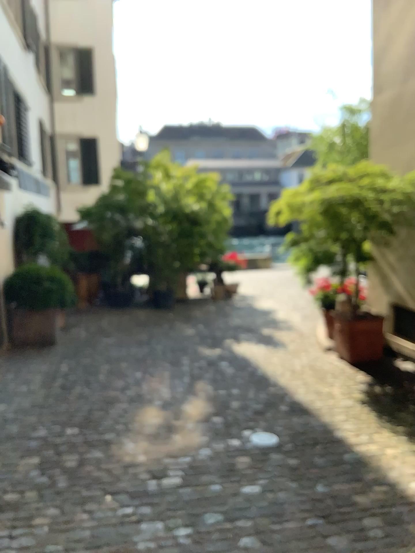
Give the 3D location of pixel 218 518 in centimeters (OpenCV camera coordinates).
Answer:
(5, 126, 242)

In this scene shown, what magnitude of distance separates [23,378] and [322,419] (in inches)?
122

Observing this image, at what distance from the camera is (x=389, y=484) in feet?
9.10

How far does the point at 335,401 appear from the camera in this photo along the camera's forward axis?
413 centimetres

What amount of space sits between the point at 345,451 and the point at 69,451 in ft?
6.22

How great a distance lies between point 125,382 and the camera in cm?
483

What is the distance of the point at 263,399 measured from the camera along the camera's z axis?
428 centimetres

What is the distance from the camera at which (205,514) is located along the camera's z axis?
8.09ft

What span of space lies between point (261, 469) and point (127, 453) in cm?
91

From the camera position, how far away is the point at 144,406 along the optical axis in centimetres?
413

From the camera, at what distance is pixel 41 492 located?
8.89 feet

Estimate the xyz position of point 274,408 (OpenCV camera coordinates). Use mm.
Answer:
(571, 1152, 4047)

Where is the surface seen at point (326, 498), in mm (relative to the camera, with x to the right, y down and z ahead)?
(655, 1245, 2605)

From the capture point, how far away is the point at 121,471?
294 cm

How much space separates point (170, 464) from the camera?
9.94 feet
